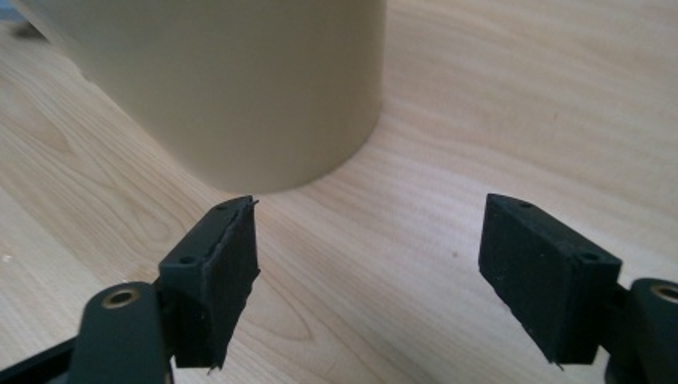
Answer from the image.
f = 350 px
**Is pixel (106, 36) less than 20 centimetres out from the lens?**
Yes

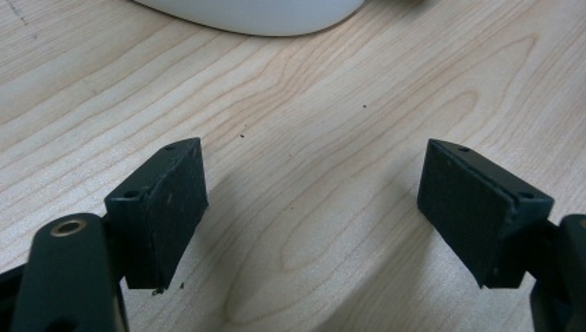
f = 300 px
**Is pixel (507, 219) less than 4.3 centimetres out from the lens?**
No

